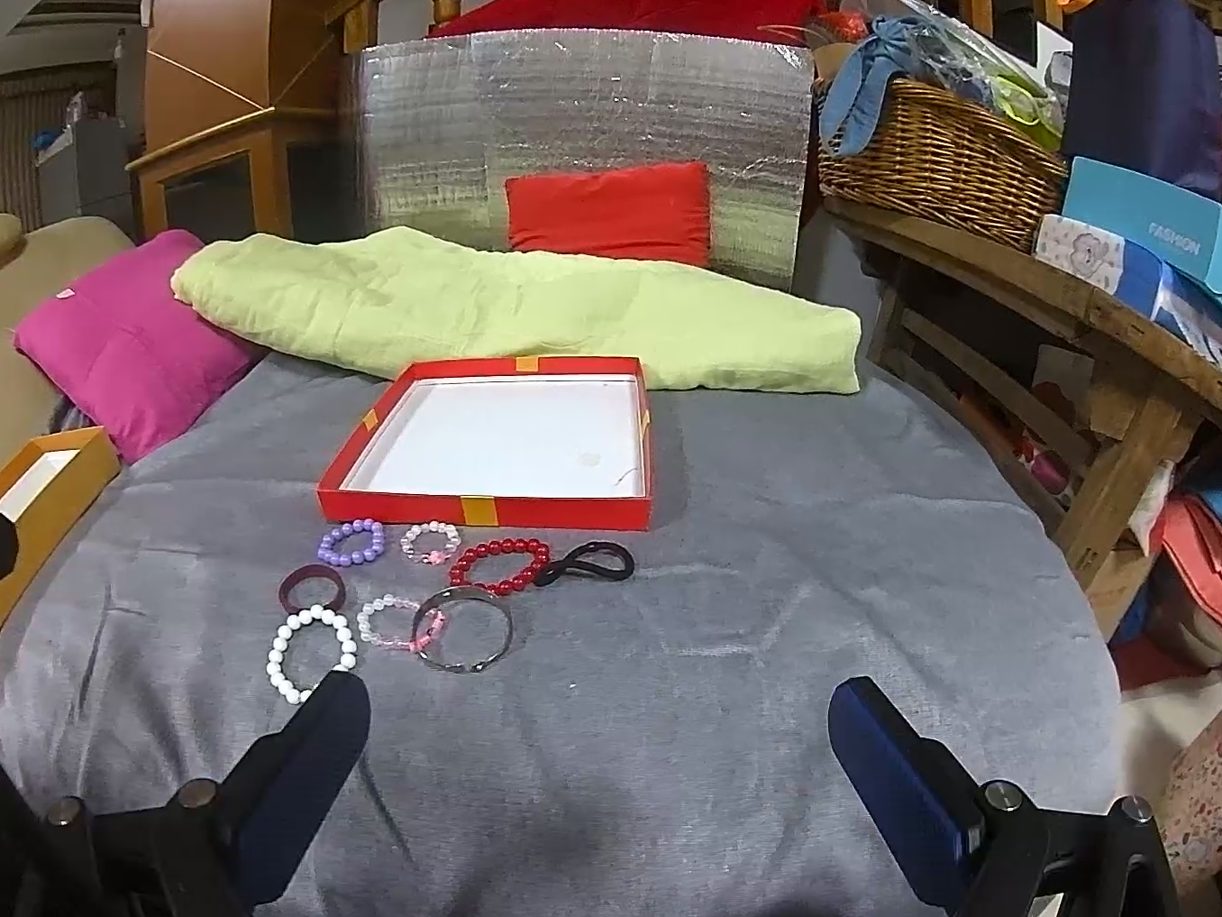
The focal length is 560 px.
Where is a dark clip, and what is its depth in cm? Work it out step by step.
Location: (573, 563)
Opposite edges: (545, 565), (634, 559)
Span in the image = √((634 - 545)² + (565 - 559)²) = 89 px
Actual span ≈ 6.2 cm
Depth = focal length × actual span / span in the image = 560 × 6.2 / 89 = 39.0 cm
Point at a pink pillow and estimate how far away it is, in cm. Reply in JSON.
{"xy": [132, 356], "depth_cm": 50.5}
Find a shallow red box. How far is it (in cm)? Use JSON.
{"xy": [552, 437], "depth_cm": 51.4}
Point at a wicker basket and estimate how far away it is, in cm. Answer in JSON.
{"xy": [943, 160], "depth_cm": 55.5}
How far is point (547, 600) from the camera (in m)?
0.354
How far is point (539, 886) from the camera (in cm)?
21.9
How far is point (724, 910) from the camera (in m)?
0.212
